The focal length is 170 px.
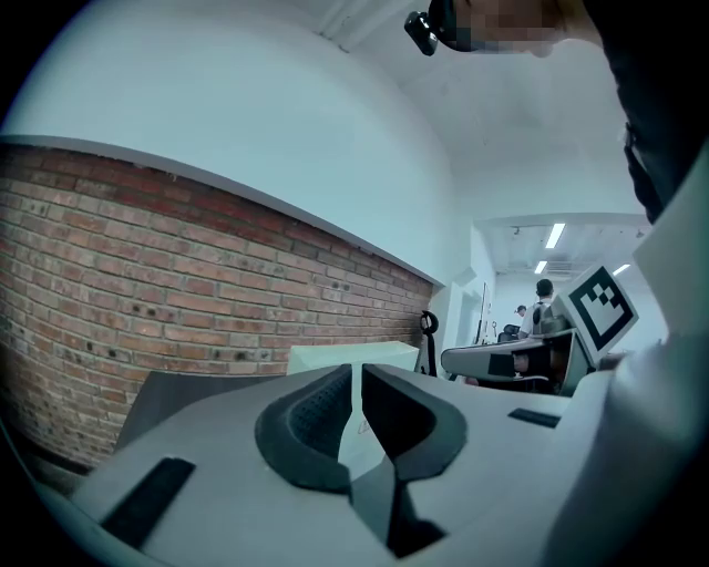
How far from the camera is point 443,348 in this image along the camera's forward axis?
4.610ft

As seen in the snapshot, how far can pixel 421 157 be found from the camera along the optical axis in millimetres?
1165

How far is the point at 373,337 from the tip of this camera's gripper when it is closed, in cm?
97.4

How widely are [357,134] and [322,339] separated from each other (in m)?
1.063

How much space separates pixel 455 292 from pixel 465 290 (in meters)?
0.587

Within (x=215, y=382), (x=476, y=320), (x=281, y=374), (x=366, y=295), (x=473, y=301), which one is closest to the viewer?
(x=215, y=382)

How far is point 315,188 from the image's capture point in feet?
1.903

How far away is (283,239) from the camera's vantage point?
0.642 metres

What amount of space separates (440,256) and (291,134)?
1.347 m

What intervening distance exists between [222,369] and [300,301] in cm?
41.9

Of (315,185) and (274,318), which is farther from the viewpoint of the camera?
(274,318)

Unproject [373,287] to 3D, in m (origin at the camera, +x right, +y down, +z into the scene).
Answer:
(0.104, 0.037, 1.014)

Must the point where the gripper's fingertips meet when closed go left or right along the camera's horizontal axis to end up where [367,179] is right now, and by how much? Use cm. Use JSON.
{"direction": "right", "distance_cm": 4.4}

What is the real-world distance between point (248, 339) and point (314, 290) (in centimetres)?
34.2

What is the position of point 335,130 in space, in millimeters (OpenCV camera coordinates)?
(-100, -702, 614)

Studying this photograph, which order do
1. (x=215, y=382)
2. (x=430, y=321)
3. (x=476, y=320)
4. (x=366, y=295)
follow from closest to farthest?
1. (x=215, y=382)
2. (x=366, y=295)
3. (x=430, y=321)
4. (x=476, y=320)

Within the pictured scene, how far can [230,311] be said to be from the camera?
519 mm

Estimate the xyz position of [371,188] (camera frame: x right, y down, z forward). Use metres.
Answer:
(0.075, -0.468, 0.779)

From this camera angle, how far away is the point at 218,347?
0.484m

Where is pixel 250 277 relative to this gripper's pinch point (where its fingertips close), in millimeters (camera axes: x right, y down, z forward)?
(-405, -68, 457)

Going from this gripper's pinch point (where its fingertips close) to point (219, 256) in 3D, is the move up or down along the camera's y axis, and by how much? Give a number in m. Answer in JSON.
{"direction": "up", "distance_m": 0.142}

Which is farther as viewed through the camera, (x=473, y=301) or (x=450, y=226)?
(x=473, y=301)

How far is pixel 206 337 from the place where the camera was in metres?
0.457

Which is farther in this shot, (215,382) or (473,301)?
(473,301)

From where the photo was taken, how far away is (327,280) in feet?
2.607

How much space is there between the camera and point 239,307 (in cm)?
54.1

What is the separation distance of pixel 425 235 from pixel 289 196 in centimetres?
98.9
